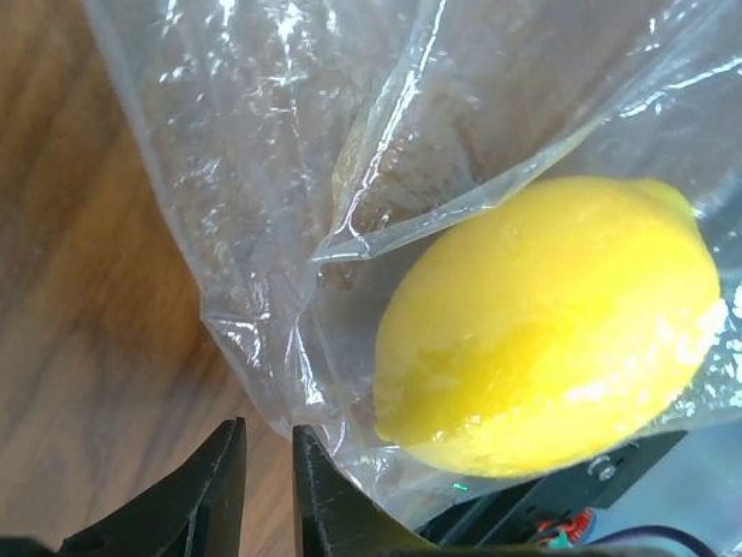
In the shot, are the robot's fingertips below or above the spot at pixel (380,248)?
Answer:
Below.
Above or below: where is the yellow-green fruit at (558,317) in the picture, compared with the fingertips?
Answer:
Above.
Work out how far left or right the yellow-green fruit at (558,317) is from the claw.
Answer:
Right by 6.3 cm.
